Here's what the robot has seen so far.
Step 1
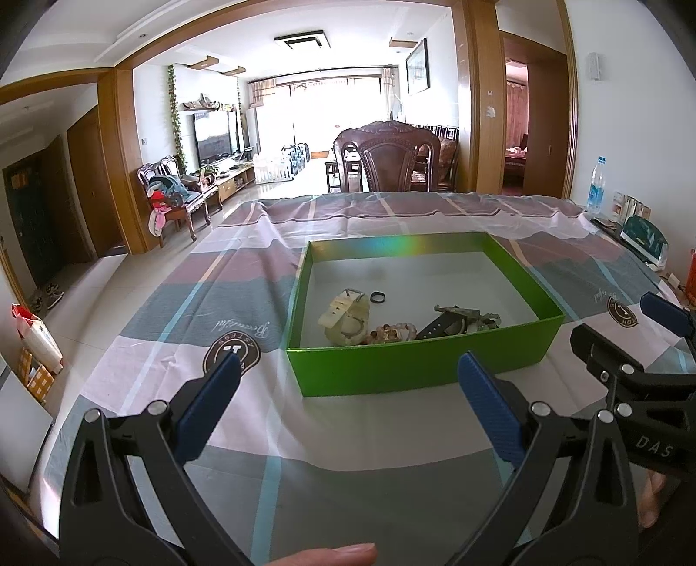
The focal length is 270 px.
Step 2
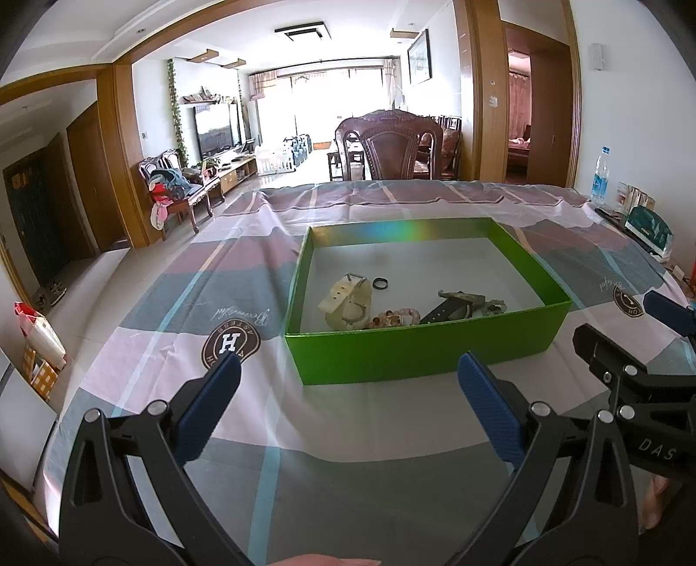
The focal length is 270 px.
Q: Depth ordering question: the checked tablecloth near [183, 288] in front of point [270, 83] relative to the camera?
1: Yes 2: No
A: 1
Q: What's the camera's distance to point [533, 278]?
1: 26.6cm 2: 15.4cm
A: 1
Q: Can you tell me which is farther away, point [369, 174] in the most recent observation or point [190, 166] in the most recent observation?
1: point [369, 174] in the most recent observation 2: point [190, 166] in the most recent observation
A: 2
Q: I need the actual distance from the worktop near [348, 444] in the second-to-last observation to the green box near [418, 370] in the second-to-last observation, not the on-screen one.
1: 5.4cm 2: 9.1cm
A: 2
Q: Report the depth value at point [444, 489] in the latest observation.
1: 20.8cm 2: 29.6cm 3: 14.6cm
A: 3
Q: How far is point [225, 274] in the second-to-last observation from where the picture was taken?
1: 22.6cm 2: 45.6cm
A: 2
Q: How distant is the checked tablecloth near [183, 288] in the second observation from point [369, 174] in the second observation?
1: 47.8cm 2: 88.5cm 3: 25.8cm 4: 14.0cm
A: 2
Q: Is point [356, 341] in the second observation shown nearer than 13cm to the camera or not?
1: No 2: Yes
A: 1
